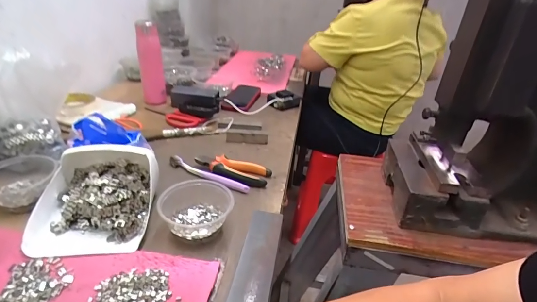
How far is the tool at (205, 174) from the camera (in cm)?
60.6
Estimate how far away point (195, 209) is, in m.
0.457
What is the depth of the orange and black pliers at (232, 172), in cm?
61.7
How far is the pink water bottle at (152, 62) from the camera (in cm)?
87.5
